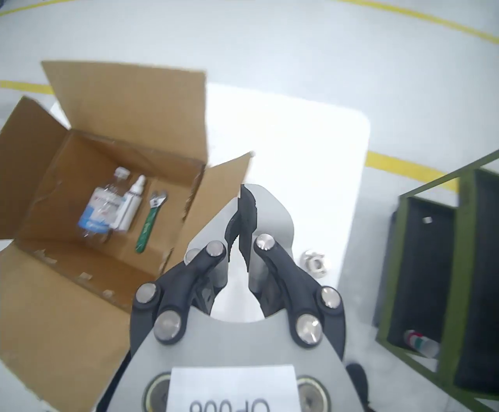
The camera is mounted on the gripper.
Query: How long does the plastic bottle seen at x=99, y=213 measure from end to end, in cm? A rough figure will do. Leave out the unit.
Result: 19
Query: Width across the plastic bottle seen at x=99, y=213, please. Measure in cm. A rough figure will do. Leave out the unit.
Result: 6
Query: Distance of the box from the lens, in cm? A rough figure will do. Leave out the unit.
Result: 28
